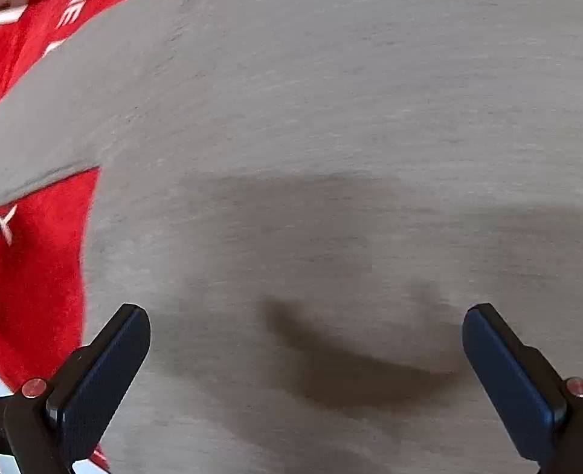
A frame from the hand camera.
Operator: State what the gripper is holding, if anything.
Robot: Nothing; there is nothing between its fingers.
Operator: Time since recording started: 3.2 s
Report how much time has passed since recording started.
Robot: 3.2 s
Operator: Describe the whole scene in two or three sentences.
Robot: A plain grey surface with a fine, streaky texture fills most of the view, with soft shadows falling across it. Along the left side there is something bright red with white markings. Two dark gripper fingers reach in from the lower left and lower right corners.
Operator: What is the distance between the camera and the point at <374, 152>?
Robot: approximately 17.1 cm
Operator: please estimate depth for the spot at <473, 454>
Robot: approximately 14.7 cm
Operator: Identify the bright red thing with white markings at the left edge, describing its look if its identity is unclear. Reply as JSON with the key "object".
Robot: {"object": "red material with white markings, possibly fabric or packaging"}
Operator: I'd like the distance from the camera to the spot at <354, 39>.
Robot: approximately 18.6 cm
